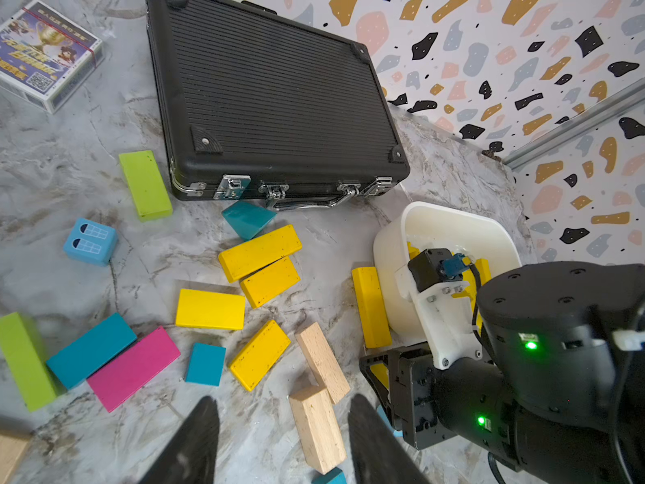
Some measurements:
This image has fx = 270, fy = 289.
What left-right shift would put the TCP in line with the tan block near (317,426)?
Seen from the wrist camera, the tan block near (317,426) is offset from the fingertips by 29 millimetres right.
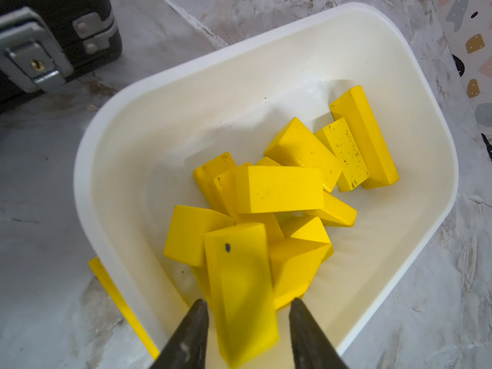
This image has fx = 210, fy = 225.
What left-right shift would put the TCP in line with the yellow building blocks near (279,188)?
Seen from the wrist camera, the yellow building blocks near (279,188) is offset from the fingertips by 17 millimetres right.
